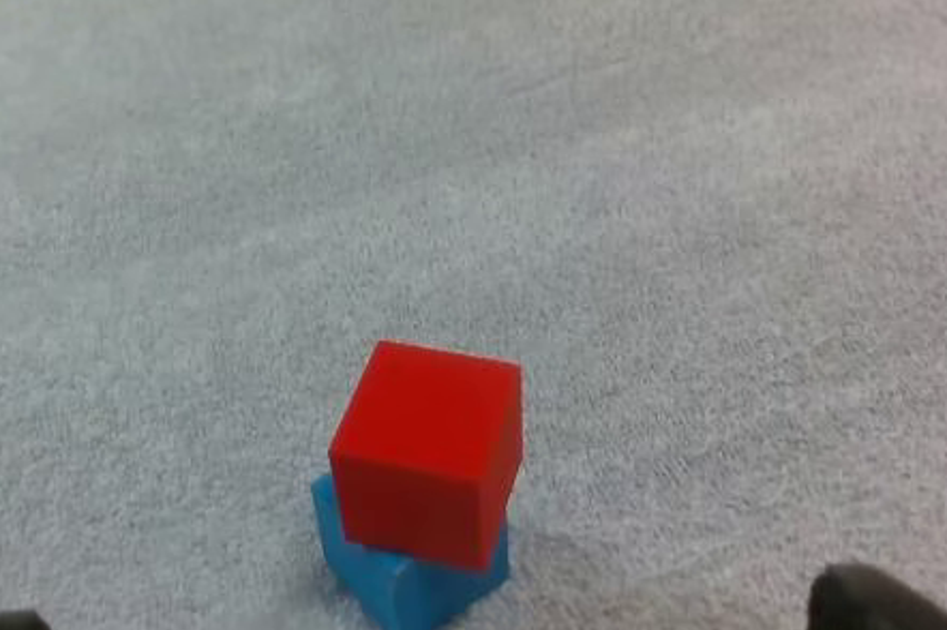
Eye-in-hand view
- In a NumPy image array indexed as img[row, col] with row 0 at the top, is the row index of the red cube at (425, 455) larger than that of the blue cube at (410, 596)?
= no
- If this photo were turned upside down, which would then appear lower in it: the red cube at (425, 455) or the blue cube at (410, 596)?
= the red cube
